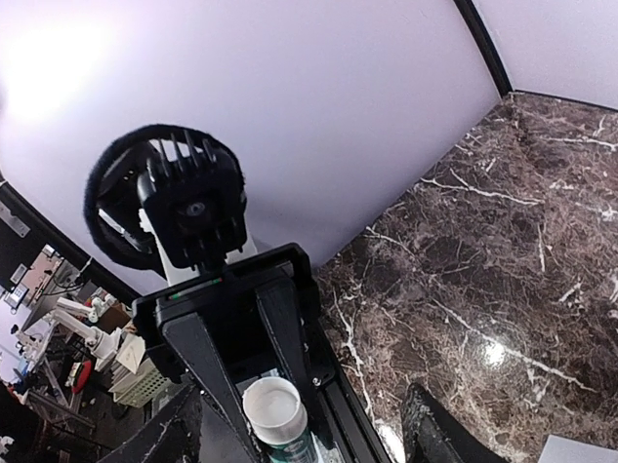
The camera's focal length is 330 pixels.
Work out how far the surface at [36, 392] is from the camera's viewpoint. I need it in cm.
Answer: Around 212.6 cm.
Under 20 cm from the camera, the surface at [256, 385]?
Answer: yes
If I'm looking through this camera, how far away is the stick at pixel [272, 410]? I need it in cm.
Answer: 10.7 cm, roughly.
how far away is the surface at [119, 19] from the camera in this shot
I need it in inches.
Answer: Somewhere near 17.4 in.
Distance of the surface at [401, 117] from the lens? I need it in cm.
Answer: Looks like 68.2 cm.
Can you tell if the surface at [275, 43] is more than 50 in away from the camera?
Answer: no
